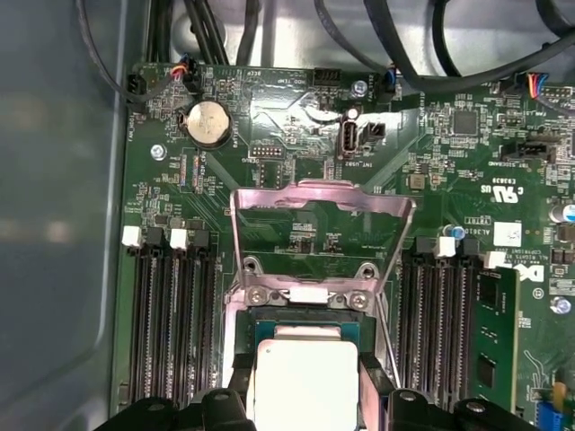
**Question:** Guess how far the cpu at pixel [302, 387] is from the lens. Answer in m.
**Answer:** 0.147 m.

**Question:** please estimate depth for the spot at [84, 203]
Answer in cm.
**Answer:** 14.3 cm.

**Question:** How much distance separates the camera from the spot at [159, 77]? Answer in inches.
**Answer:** 6.7 in.

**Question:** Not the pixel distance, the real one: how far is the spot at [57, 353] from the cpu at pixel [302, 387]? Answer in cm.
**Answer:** 9.5 cm.

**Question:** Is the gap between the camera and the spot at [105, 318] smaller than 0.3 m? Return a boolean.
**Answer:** True

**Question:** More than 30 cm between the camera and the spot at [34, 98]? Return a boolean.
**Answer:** False

